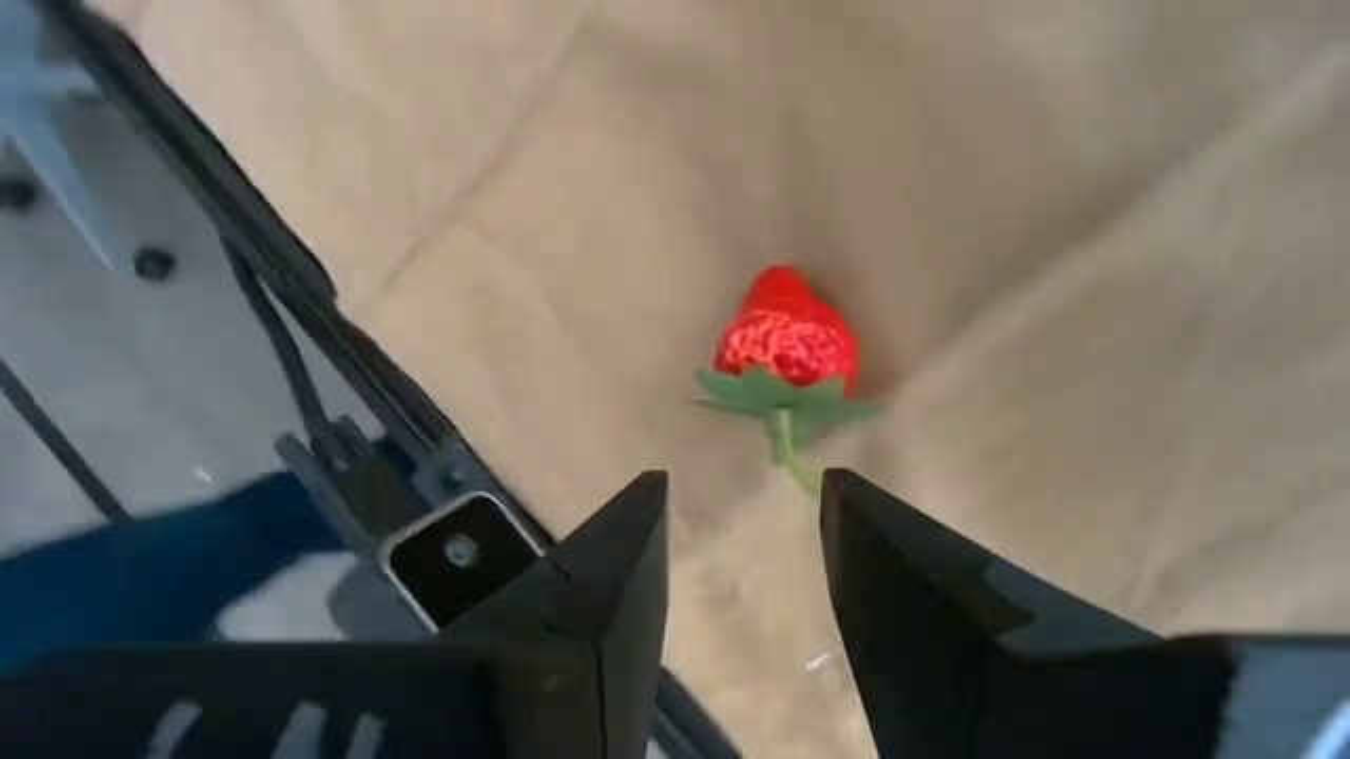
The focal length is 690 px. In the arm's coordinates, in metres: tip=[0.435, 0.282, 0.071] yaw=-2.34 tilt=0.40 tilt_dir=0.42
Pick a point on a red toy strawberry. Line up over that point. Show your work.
Red toy strawberry: pixel (781, 380)
Going straight down, the gripper lands at: (822, 411)
Gap right in the image ≈ -0.008 m
Gap up in the image ≈ 0.009 m
Image right, in the arm's axes = (cos(yaw), sin(yaw)) = (cos(-2.34), sin(-2.34)) = (-0.696, -0.718)
Image up, in the arm's axes = (-sin(yaw), cos(yaw)) = (0.718, -0.696)
Move = gap right · image right + gap up · image up = -0.008 · (-0.696, -0.718) + 0.009 · (0.718, -0.696) = (0.012, -0.001) m
Goal = tip + move = (0.435, 0.282) + (0.012, -0.001) = (0.447, 0.281) m
Length of the move = √(0.012² + (-0.001)²) = 0.012 m
Lined up before the move (within 0.02 m)? 0.012 < 0.02, so yes
